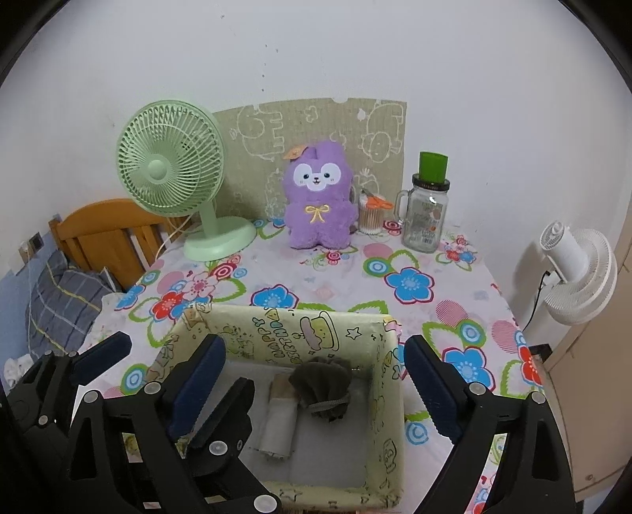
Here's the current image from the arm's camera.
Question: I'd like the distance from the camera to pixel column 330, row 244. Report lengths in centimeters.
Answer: roughly 45 centimeters

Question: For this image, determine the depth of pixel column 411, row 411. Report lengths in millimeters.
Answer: roughly 211 millimeters

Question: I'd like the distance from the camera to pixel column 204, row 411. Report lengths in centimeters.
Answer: roughly 21 centimeters

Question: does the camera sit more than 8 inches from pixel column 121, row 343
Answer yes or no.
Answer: no

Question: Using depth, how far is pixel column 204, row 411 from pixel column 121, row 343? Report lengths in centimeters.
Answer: roughly 14 centimeters

